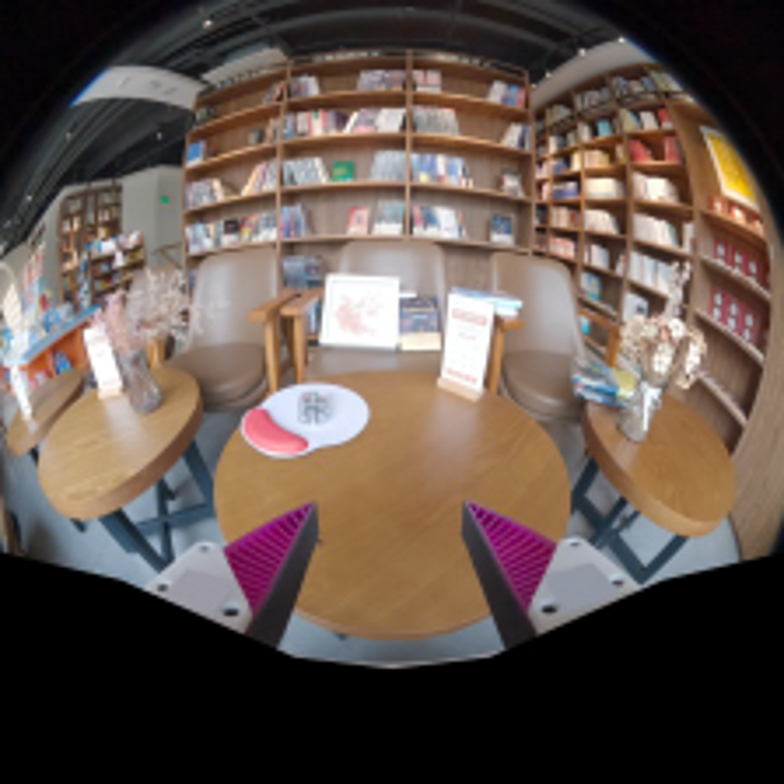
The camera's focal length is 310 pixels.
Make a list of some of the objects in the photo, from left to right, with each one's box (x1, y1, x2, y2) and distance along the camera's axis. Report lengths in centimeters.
- glass vase: [119, 350, 161, 413]; 52.9 cm
- brown leather chair: [168, 248, 294, 413]; 109.5 cm
- round wooden side table: [217, 371, 570, 640]; 33.2 cm
- brown leather chair: [284, 238, 448, 382]; 120.2 cm
- framed picture: [318, 273, 399, 350]; 116.6 cm
- book: [332, 161, 354, 182]; 175.9 cm
- book: [346, 206, 371, 234]; 200.3 cm
- book: [399, 298, 441, 350]; 116.5 cm
- white sign stand: [438, 294, 494, 402]; 63.0 cm
- brown leather chair: [490, 252, 620, 420]; 118.4 cm
- book: [490, 214, 514, 245]; 188.8 cm
- glass vase: [616, 378, 665, 441]; 51.7 cm

